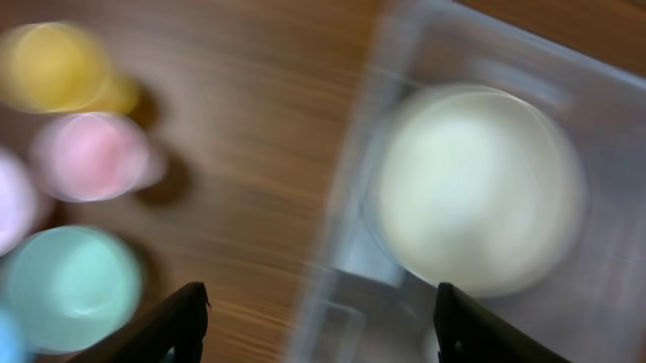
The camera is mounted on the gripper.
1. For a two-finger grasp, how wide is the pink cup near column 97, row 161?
Close to 7.8 cm.
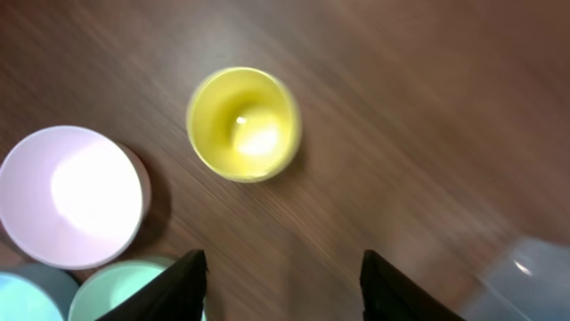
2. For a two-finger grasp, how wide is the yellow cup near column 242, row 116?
Close to 8.4 cm.
